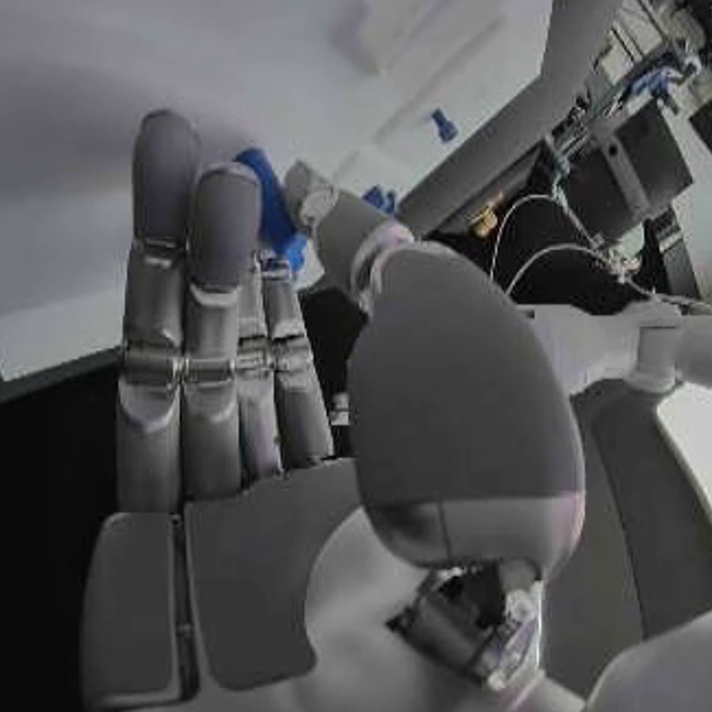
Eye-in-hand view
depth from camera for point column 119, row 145 Roughly 3 inches.
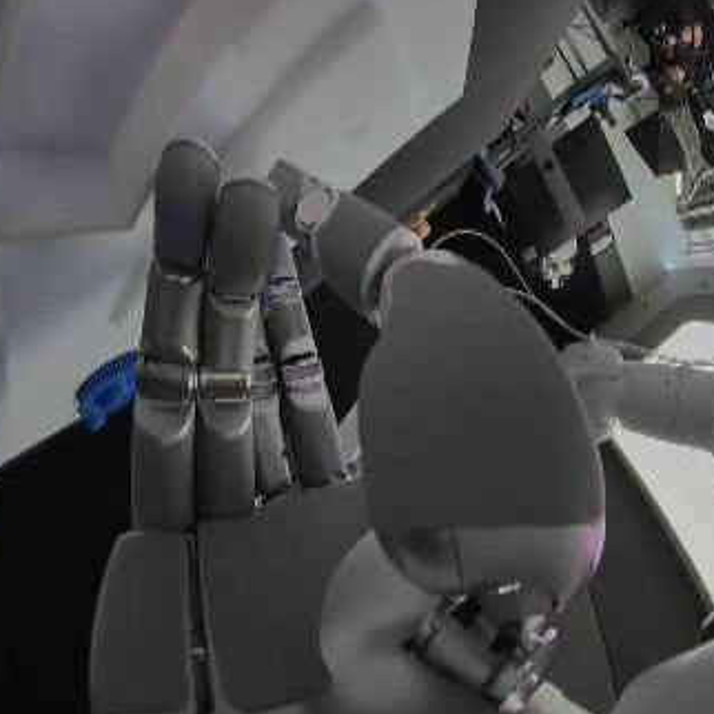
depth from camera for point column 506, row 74 Roughly 8 inches.
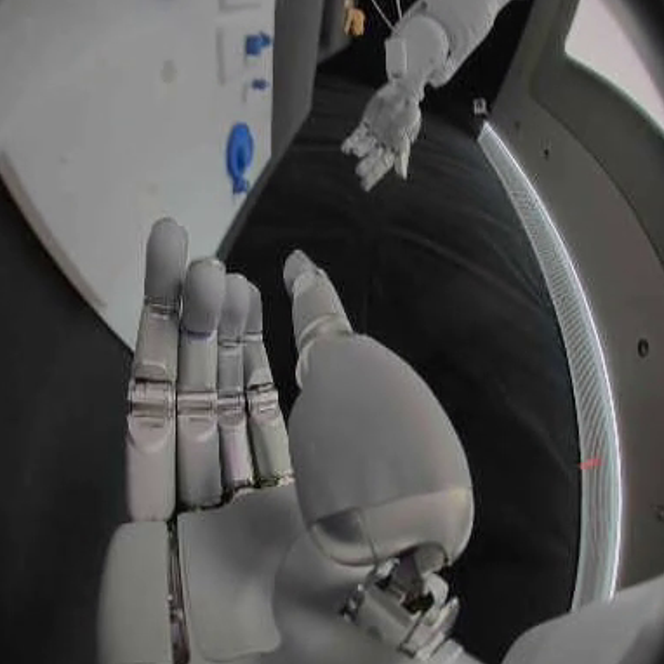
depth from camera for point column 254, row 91 Roughly 11 inches.
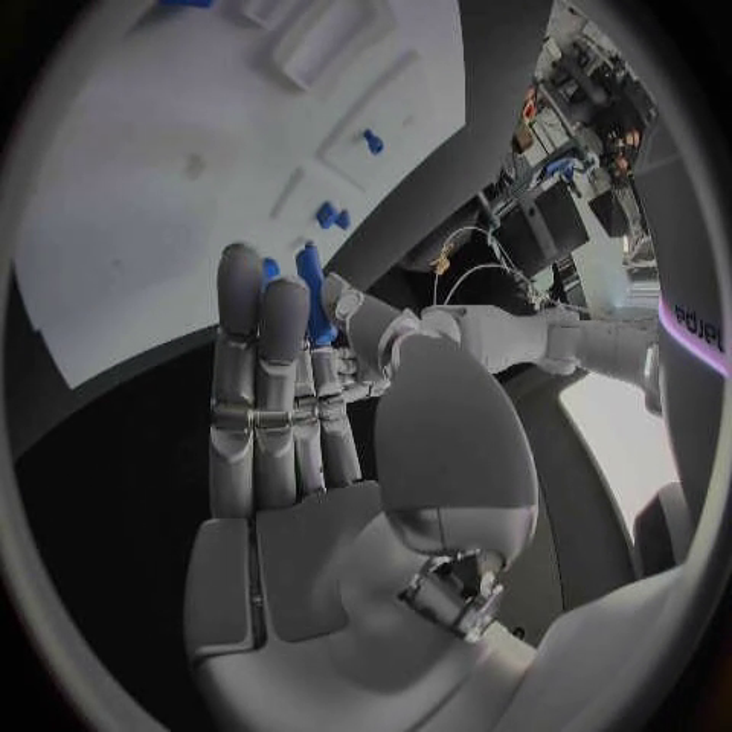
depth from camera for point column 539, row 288 Roughly 58 inches.
